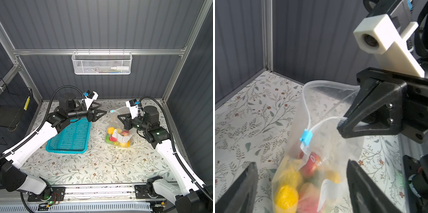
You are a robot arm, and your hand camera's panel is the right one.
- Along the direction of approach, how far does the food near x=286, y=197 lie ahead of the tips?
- Roughly 9.8cm.
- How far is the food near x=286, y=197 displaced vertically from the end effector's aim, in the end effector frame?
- Down: 22.0cm.
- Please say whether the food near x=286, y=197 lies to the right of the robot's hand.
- No.
